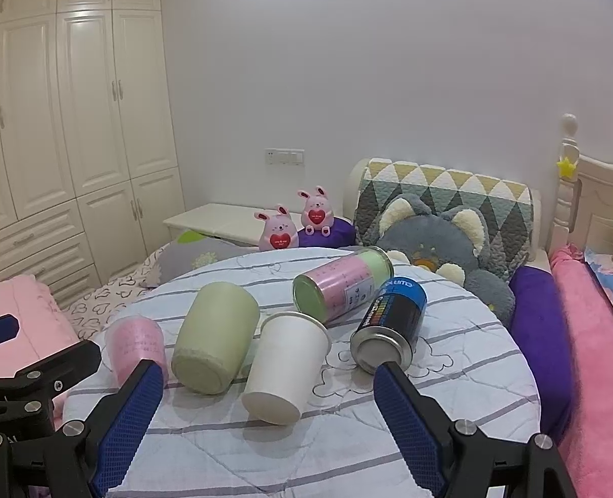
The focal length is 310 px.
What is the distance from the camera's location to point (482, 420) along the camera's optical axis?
222 mm

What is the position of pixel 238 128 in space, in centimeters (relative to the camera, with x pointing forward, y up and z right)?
(159.3, 66.7, -35.2)

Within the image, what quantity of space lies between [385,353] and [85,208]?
186.6 centimetres

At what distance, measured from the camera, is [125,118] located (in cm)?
159.3

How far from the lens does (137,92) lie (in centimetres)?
160.7

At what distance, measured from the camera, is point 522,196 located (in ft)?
2.86

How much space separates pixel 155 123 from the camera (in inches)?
69.92

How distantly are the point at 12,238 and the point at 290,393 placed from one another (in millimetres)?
1814

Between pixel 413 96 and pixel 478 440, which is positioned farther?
pixel 413 96

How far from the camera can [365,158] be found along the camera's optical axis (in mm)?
1279

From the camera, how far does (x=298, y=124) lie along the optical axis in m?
1.39

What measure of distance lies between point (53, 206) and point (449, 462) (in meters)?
1.94

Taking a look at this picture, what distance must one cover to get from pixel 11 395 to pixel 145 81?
215.7 centimetres

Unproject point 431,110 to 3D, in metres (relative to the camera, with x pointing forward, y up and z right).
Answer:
(1.043, 0.532, 0.488)

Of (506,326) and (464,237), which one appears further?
(464,237)

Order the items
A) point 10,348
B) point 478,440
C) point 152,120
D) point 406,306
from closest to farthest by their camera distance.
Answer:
1. point 478,440
2. point 406,306
3. point 10,348
4. point 152,120

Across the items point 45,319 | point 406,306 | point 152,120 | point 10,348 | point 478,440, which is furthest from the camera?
point 152,120

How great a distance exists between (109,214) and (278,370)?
1861 millimetres

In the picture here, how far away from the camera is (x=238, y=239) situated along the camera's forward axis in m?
1.33

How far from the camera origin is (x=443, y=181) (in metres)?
1.02

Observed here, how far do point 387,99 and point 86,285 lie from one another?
6.282 feet

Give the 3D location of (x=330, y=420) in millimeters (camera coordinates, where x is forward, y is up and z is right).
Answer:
(242, -148, 25)

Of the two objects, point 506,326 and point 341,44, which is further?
point 341,44
